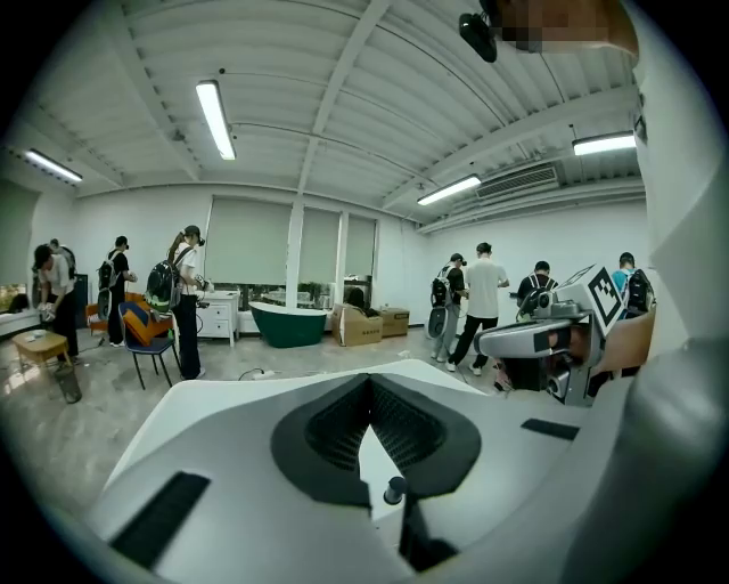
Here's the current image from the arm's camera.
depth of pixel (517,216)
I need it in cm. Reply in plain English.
The depth is 220 cm.
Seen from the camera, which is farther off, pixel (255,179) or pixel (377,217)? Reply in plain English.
Pixel (377,217) is more distant.
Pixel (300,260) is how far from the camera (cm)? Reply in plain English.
Roughly 301 cm.
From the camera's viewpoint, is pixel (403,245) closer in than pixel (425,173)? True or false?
false
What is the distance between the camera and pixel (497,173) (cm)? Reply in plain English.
It's 177 cm away.
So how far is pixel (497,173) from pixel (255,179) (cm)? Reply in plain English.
I get 365 cm.
